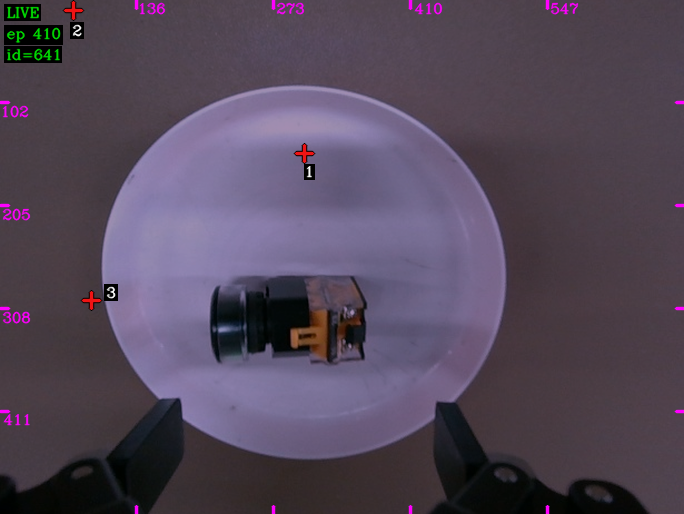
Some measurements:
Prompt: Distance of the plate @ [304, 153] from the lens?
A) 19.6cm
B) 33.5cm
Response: A) 19.6cm

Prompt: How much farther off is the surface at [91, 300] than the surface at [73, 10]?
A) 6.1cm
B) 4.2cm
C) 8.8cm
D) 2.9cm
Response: B) 4.2cm

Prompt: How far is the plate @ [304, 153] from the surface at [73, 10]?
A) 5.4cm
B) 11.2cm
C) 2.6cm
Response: B) 11.2cm

